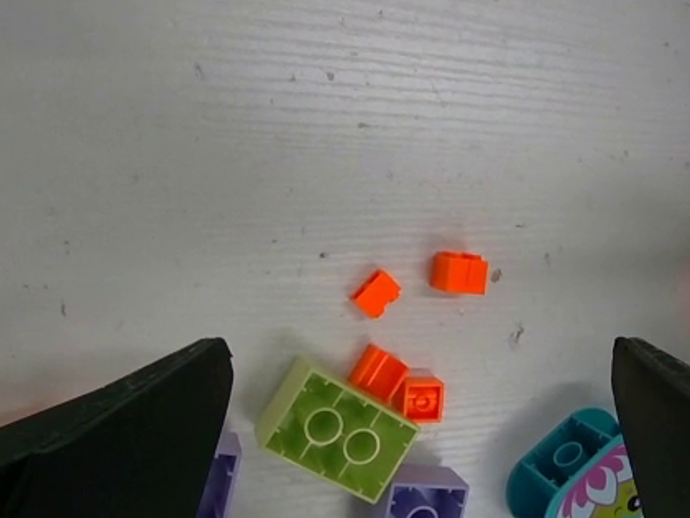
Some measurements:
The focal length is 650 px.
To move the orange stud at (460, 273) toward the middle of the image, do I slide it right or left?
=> left
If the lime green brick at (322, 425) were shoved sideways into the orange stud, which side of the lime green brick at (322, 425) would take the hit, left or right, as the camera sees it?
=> right
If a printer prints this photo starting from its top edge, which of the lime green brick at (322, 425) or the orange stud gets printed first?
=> the orange stud
